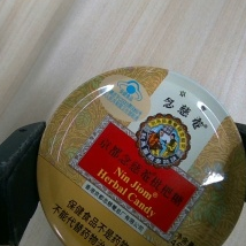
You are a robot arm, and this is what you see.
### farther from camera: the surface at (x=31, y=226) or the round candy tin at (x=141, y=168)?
surface at (x=31, y=226)

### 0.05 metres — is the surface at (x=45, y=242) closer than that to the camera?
no

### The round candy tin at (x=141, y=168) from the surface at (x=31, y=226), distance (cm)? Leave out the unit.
8.0

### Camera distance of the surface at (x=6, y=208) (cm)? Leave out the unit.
6.6

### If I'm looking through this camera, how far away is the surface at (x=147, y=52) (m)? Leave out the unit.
0.147

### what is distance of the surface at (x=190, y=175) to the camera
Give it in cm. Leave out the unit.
8.0

